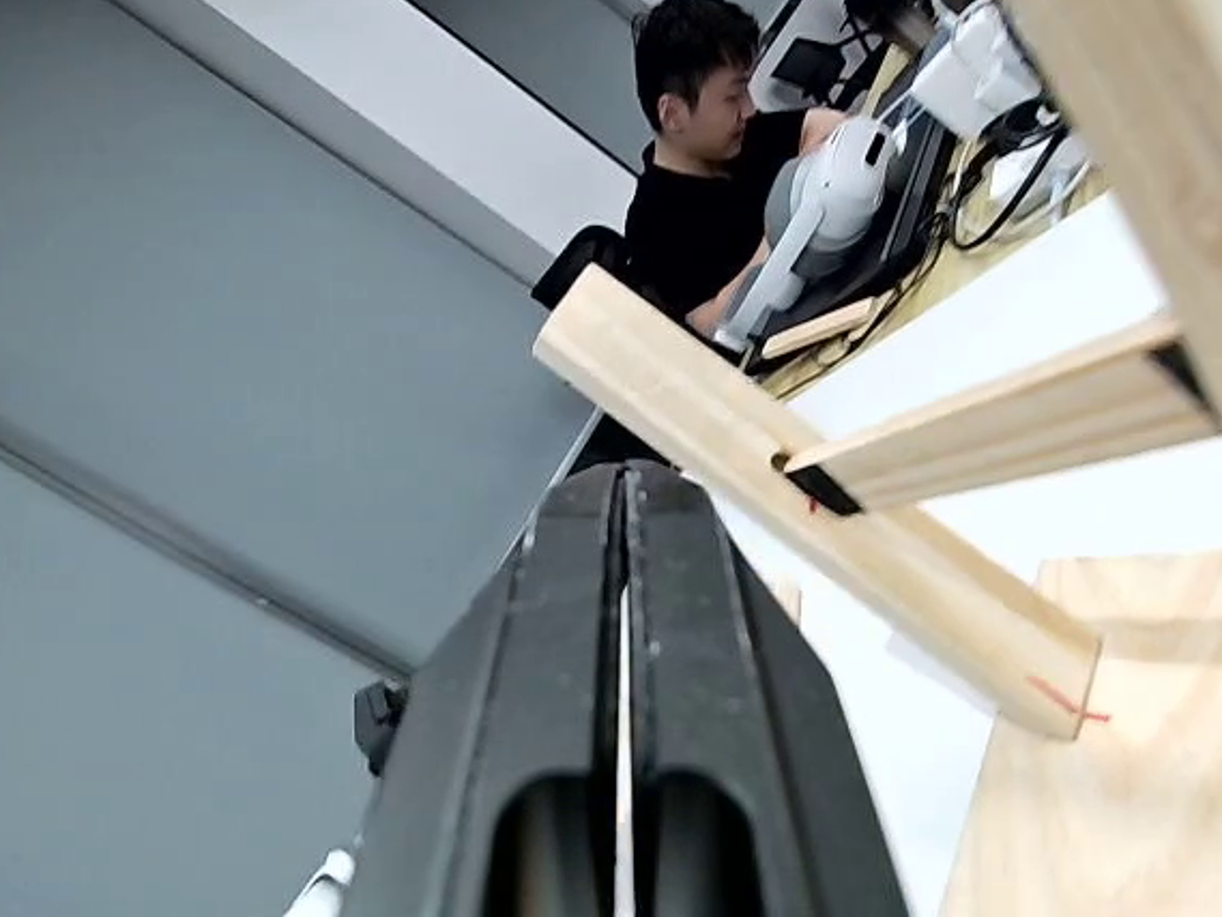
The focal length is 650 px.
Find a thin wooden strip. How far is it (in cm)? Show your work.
Position in the image: (675, 391)
Opposite edges: (557, 310), (1084, 699)
Apparent size = sqrt((1084 - 557)^2 + (699 - 310)^2) = 655 px
Physical size ≈ 21.2 cm
Depth = focal length * physical size / apparent size = 650 * 21.2 / 655 = 21.0 cm
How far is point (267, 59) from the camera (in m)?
1.673
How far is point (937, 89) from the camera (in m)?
0.564
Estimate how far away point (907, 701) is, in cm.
30.0
